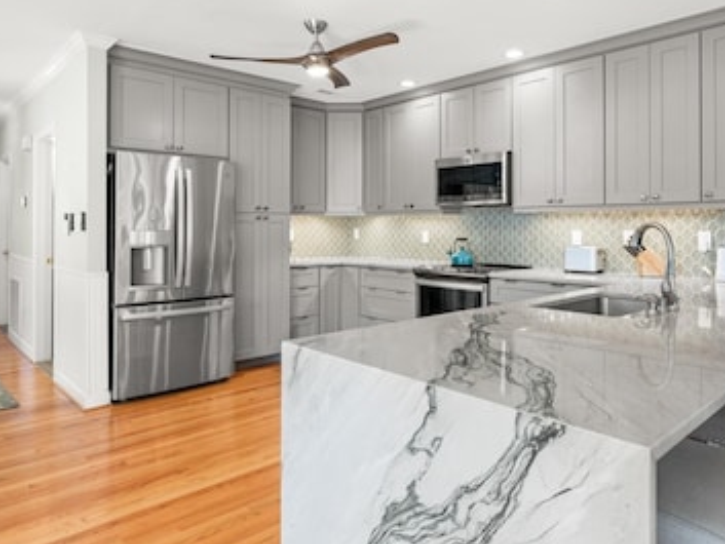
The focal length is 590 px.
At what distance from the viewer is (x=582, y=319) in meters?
2.04

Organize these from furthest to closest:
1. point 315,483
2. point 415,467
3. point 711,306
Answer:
point 711,306
point 315,483
point 415,467

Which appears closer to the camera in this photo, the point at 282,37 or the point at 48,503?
the point at 48,503

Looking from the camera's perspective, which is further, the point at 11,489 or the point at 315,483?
the point at 11,489

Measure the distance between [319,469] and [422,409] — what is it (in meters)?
0.44

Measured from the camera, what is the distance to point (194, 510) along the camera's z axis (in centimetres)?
272

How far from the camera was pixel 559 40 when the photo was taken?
376 centimetres

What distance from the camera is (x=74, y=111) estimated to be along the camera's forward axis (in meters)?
4.15

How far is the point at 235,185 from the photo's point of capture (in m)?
4.72

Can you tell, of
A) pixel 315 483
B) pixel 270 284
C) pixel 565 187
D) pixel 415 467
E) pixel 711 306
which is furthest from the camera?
pixel 270 284

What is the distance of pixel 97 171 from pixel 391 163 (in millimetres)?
2548

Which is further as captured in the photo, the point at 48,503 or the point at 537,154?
the point at 537,154

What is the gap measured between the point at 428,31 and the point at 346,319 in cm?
287

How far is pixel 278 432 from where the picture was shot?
366cm

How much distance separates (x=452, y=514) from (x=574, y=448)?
1.15ft

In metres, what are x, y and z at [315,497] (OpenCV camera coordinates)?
(-0.12, 0.58, 1.61)

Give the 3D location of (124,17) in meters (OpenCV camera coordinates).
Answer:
(-1.41, -1.52, 3.45)

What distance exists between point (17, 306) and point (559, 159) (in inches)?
212

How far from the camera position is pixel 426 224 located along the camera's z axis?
5.65 metres

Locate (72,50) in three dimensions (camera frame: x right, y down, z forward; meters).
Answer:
(-2.00, -1.55, 4.06)

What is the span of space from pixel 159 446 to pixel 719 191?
139 inches

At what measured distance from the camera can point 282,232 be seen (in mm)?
5158

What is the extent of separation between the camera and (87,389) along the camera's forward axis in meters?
4.14
